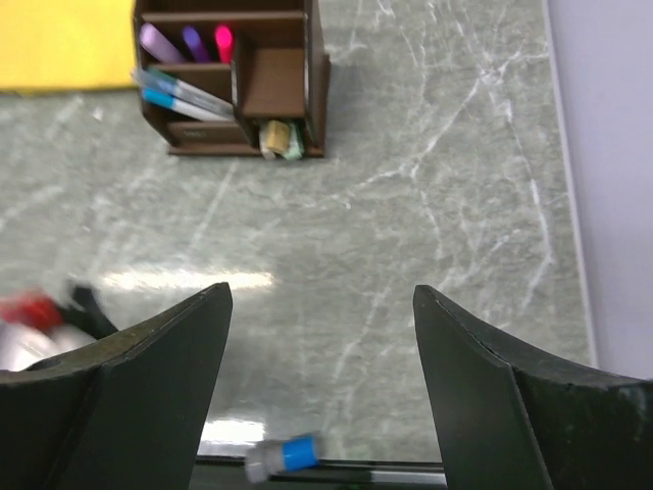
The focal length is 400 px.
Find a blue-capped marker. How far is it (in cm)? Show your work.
Position in the image: (270, 458)
Endpoints: (245, 466), (320, 443)
Size in the image = sqrt((320 - 245)**2 + (466 - 443)**2) = 78 px
Actual size ~ 8.0 cm
Depth = focal length * actual size / size in the image = 400 * 8.0 / 78 = 41.0 cm
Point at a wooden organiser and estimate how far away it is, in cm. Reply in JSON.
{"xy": [275, 79], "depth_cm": 43.1}
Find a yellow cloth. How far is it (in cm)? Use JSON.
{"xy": [62, 45], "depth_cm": 53.4}
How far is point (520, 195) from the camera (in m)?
0.472
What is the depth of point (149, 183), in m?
0.509
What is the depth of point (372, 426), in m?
0.423
